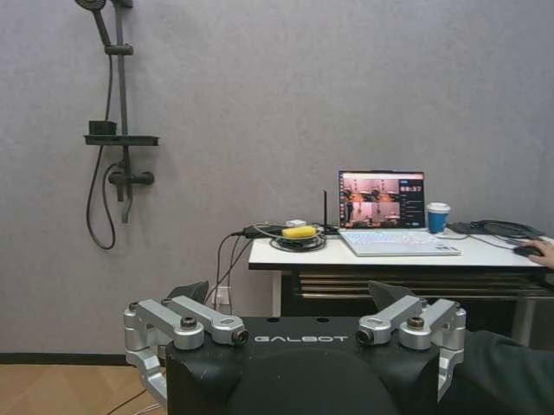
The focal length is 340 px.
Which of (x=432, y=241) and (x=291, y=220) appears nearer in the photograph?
(x=432, y=241)

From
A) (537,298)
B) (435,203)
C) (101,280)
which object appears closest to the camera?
(537,298)

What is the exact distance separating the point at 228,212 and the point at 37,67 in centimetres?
102.4

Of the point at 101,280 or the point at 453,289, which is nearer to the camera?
the point at 453,289

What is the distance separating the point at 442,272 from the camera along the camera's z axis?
1.026m

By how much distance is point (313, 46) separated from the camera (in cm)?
140.5

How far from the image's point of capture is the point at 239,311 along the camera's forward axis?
160.4cm

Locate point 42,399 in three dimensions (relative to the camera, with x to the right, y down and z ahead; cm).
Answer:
(-98.9, 81.8, 144.6)

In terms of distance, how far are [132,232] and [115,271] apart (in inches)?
8.56

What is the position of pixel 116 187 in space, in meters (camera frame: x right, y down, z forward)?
(-0.702, -0.103, 1.514)

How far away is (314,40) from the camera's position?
140.0 centimetres

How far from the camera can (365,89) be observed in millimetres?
1433

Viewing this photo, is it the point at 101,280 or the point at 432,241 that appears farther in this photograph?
the point at 101,280

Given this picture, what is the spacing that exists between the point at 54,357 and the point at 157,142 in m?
1.215

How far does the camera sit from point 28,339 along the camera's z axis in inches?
65.49

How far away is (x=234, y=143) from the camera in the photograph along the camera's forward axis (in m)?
1.480

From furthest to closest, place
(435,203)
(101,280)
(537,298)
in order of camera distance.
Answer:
(101,280) → (435,203) → (537,298)

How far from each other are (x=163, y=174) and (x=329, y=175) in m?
0.738

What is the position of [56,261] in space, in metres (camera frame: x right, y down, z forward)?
(-1.022, 0.244, 1.588)

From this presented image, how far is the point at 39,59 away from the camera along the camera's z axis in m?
1.429

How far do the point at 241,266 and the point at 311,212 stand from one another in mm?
410

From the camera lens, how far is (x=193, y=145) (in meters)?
1.485

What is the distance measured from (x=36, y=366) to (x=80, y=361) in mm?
213
